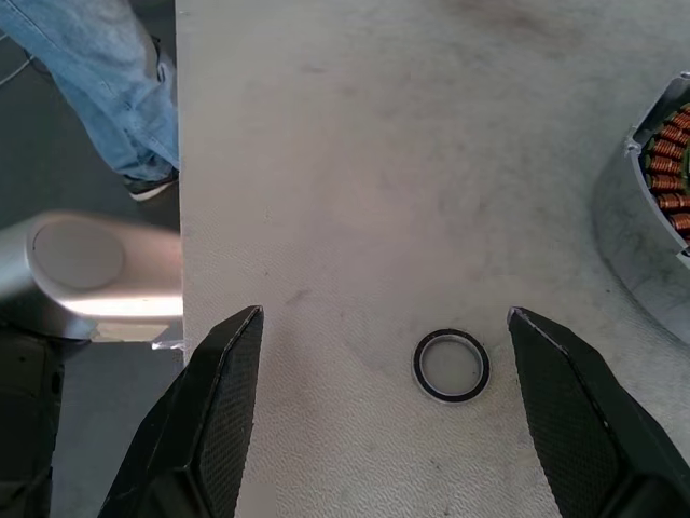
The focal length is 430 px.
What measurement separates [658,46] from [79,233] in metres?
0.356

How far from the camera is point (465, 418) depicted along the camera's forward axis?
0.364 feet

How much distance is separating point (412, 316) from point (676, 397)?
0.232 ft

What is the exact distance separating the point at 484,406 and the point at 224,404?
71 millimetres

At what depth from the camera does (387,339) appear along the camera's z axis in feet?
0.408

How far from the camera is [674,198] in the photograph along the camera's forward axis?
0.368ft

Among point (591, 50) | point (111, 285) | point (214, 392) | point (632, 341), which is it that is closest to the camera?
point (214, 392)

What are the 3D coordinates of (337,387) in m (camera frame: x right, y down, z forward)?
(0.000, 0.036, 0.119)

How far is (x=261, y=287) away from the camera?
0.138 metres

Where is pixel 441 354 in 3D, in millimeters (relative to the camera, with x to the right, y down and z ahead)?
(29, 27, 120)

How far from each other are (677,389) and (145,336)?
0.325 m

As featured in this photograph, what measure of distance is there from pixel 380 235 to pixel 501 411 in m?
0.065

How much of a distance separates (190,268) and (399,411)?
0.272ft

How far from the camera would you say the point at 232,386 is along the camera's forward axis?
0.080 metres

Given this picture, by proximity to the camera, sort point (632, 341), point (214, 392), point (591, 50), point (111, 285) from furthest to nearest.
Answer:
1. point (111, 285)
2. point (591, 50)
3. point (632, 341)
4. point (214, 392)

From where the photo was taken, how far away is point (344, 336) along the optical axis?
126 mm

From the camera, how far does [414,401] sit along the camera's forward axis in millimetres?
115

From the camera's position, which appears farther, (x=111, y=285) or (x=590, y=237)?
(x=111, y=285)

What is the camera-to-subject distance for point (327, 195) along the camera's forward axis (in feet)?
0.512

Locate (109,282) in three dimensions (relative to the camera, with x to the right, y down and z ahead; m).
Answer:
(-0.170, 0.018, 0.312)

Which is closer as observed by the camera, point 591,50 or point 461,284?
point 461,284

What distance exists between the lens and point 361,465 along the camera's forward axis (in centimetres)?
10.8

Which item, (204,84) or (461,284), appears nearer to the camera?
(461,284)
